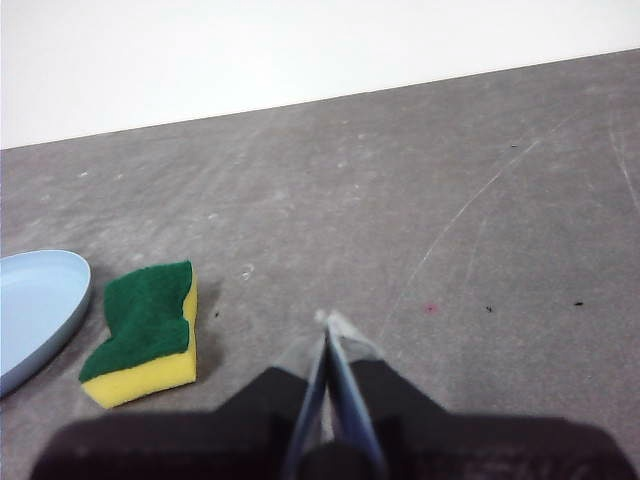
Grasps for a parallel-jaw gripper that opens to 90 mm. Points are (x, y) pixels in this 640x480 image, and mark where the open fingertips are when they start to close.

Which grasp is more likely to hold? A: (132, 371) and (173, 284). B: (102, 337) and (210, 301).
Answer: B

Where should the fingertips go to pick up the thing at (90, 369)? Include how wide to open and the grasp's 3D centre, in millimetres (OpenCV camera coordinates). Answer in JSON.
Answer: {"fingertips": [[95, 340], [214, 306]], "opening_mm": 88, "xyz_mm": [-126, 62, 331]}

